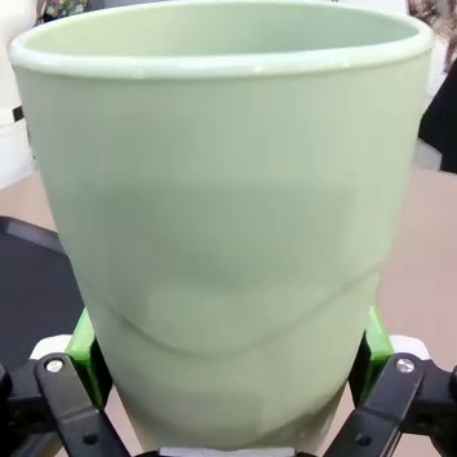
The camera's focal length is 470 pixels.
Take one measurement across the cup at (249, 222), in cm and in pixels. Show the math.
Physical span ≈ 6.2 cm
Opposite edges: (58, 228), (395, 218)
Span in pixels = √((395 - 58)² + (228 - 218)²) = 337 px
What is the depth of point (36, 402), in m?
0.091
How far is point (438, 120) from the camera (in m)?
1.319
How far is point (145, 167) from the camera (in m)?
0.062
